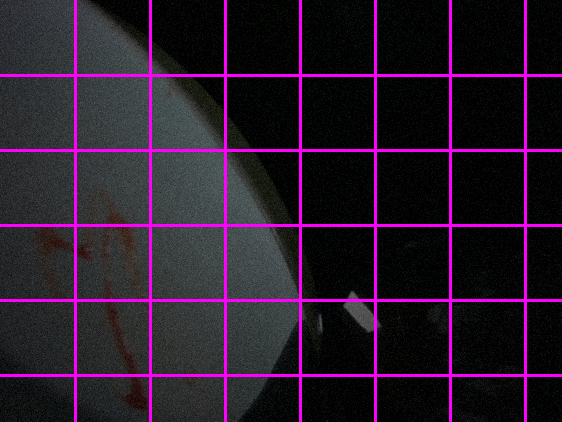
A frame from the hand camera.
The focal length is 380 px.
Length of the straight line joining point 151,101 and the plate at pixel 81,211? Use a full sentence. The real-world distance between point 151,101 and the plate at pixel 81,211 is approximately 0.043 m.
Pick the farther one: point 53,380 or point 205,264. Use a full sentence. In this photo, of point 53,380 and point 205,264, the more distant one is point 53,380.
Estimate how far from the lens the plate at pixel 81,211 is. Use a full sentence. In this image, the depth of the plate at pixel 81,211 is roughly 0.114 m.
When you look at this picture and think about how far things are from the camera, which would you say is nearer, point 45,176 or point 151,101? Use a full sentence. Between point 45,176 and point 151,101, the one more in the foreground is point 151,101.
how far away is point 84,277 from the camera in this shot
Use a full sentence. Point 84,277 appears at a camera distance of 0.126 m.
